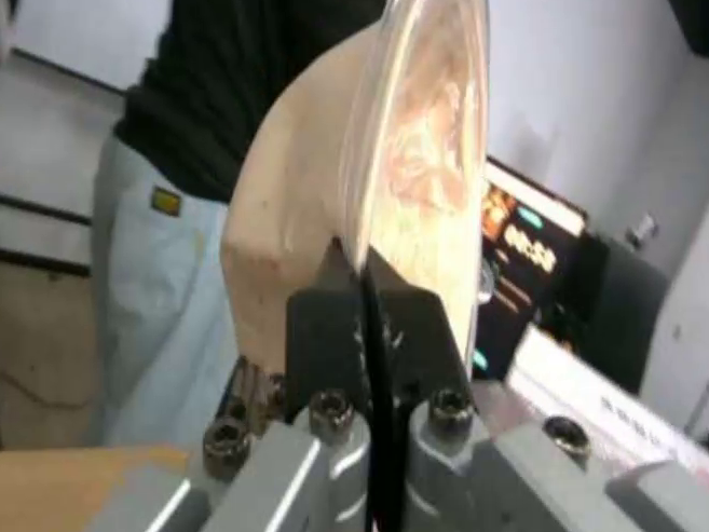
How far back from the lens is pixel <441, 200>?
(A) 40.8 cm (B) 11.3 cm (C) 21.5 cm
C
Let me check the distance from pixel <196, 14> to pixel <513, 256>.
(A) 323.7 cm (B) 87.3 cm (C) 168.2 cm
B
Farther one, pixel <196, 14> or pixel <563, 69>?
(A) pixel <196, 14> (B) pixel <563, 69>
B
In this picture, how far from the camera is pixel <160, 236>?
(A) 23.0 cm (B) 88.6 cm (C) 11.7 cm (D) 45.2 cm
B
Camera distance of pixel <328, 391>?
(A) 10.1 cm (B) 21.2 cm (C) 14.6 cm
A
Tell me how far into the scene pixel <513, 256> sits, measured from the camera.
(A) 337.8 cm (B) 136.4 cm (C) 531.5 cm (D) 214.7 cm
B
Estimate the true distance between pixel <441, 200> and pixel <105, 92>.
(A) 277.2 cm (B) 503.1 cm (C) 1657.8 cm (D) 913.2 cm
A
